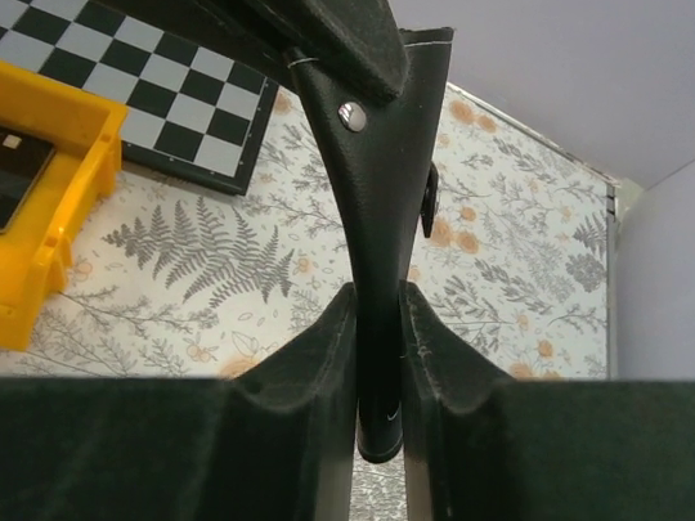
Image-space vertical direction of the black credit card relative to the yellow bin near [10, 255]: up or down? up
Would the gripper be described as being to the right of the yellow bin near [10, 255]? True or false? true
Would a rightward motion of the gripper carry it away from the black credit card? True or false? true
